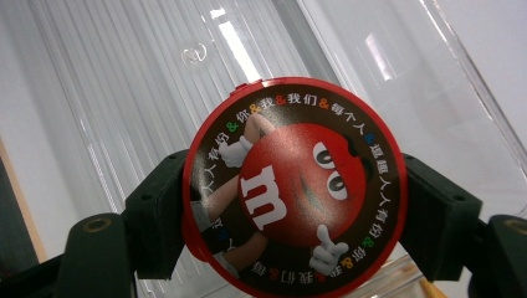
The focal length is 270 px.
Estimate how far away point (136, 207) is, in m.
0.060
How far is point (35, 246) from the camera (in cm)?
14.2
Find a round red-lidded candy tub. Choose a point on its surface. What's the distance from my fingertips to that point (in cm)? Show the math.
Where the fingertips would meet: at (284, 164), depth ≈ 11.2 cm
Round red-lidded candy tub: at (295, 186), depth ≈ 6.6 cm
Forward = object depth - fingertip depth = 6.6 - 11.2 = -4.6 cm
Right of the fingertips ≈ -0.1 cm
Down from the fingertips ≈ 0.3 cm
Total distance = sqrt(forward^2 + right^2 + down^2) = sqrt((-4.6)^2 + (-0.1)^2 + 0.3^2) = 4.6 cm
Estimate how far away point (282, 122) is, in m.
0.069
